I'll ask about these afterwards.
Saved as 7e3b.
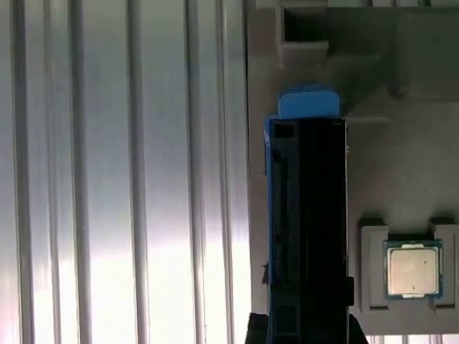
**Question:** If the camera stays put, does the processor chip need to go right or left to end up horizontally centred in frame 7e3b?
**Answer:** left

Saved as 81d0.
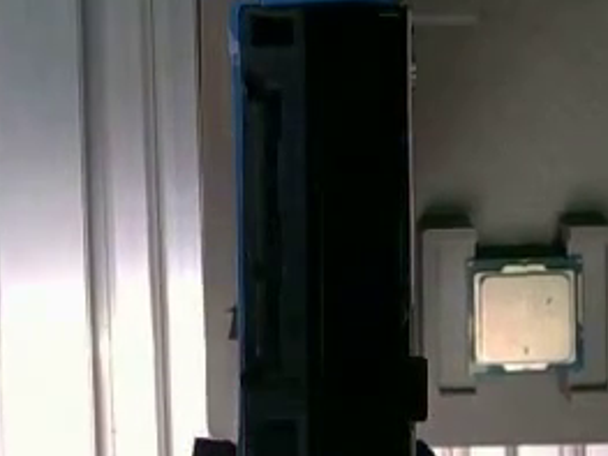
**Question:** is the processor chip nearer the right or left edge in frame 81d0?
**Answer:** right

